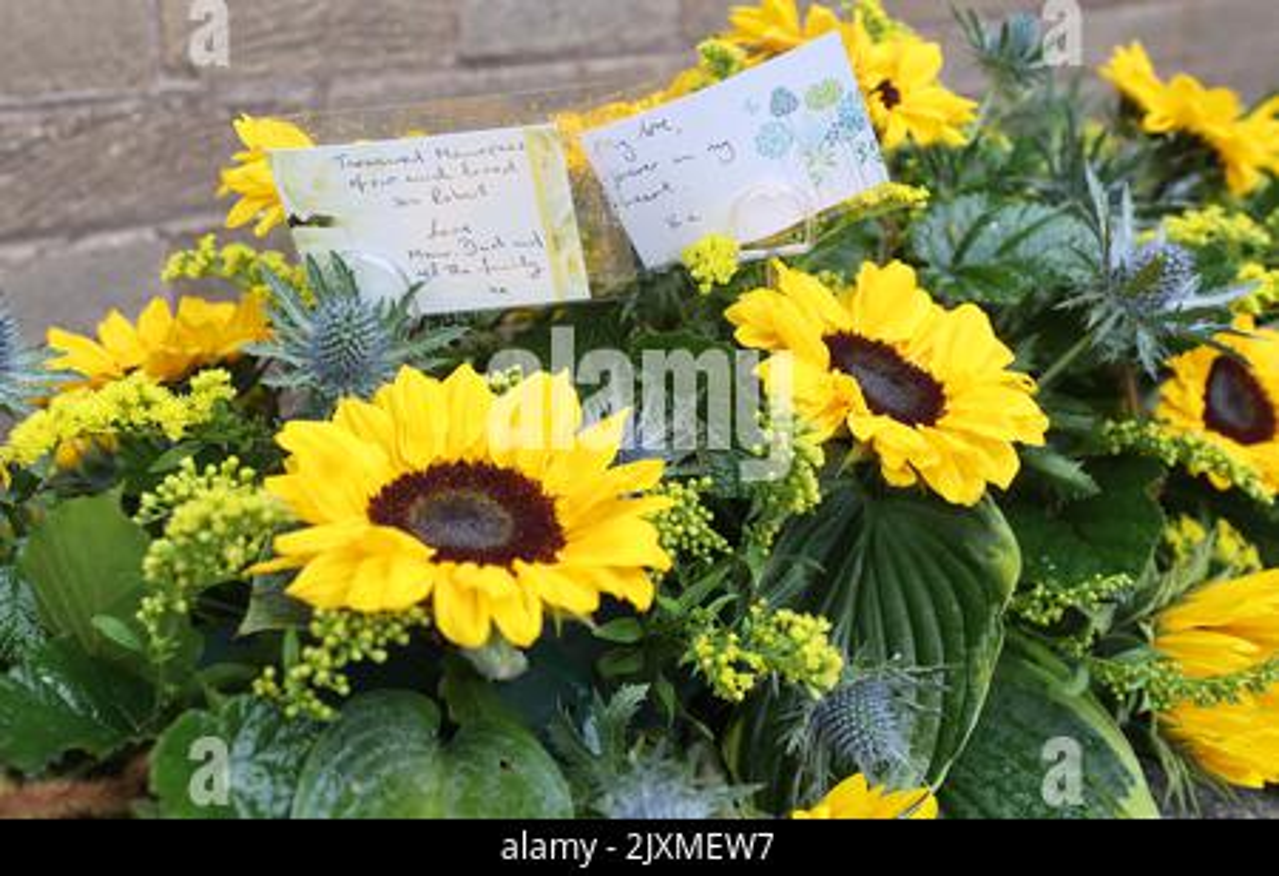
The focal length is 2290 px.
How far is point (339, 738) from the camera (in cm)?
66.7
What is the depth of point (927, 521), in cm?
78.4
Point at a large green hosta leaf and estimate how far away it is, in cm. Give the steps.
Pixel: (908, 598)
Edges: (831, 496), (984, 701)
Size in pixels = sqrt((984 - 831)^2 + (701 - 496)^2) = 256 px
Real size ≈ 8.6 cm
Distance from the camera = focal length * real size / size in pixels = 2290 * 8.6 / 256 = 76.9 cm
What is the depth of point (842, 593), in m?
0.78
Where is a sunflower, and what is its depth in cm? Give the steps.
Pixel: (467, 507)
Edges: (268, 487), (655, 527)
Size in pixels = sqrt((655 - 268)^2 + (527 - 487)^2) = 389 px
Real size ≈ 11.3 cm
Distance from the camera = focal length * real size / size in pixels = 2290 * 11.3 / 389 = 66.5 cm
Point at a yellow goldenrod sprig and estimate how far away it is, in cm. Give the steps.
Pixel: (200, 541)
Edges: (149, 647), (245, 467)
Size in pixels = sqrt((245 - 149)^2 + (647 - 467)^2) = 204 px
Real size ≈ 5.8 cm
Distance from the camera = focal length * real size / size in pixels = 2290 * 5.8 / 204 = 65.1 cm
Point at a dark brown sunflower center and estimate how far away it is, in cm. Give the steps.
Pixel: (473, 516)
Edges: (373, 499), (561, 530)
Size in pixels = sqrt((561 - 373)^2 + (530 - 499)^2) = 191 px
Real size ≈ 5.6 cm
Distance from the camera = focal length * real size / size in pixels = 2290 * 5.6 / 191 = 67.1 cm
